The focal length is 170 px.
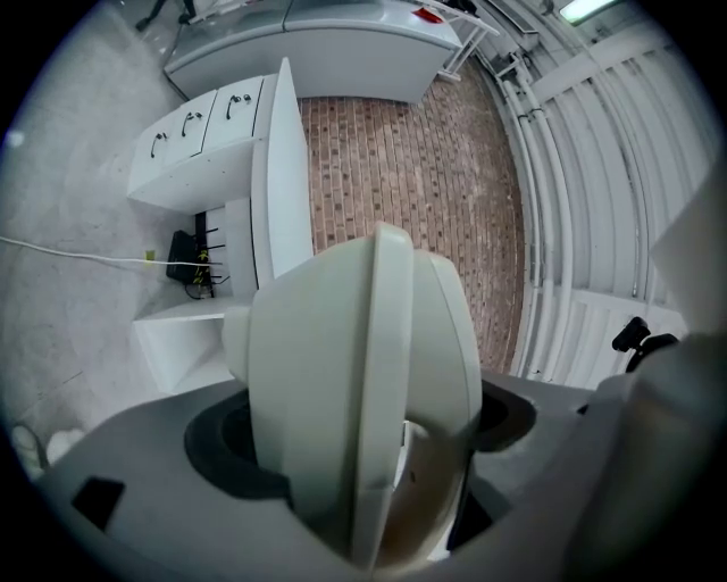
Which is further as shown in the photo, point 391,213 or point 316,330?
point 391,213

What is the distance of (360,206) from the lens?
3.125ft

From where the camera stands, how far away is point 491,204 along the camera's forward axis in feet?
3.534

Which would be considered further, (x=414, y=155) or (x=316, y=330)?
(x=414, y=155)

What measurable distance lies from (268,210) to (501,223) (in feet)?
5.142

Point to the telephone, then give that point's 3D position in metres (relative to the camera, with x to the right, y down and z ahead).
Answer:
(340, 387), at (-0.009, 0.038, 0.060)

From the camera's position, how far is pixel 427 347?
6.4cm

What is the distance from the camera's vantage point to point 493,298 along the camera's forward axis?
1.212 m

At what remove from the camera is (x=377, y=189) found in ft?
3.113

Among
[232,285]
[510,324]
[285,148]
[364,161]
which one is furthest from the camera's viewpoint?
[510,324]

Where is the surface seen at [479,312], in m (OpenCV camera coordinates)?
(0.918, 0.195, 1.207)

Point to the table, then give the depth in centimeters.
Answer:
(284, 172), 47.6 centimeters

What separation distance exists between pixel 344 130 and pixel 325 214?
1.904 feet

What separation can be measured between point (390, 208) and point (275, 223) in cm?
75.7

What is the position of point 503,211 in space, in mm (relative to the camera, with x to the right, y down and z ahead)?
(1137, -618, 1106)

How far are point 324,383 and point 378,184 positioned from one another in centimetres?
110.9

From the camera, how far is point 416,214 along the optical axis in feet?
3.311

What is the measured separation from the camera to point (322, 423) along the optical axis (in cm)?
5.7

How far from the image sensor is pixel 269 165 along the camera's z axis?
0.356 meters
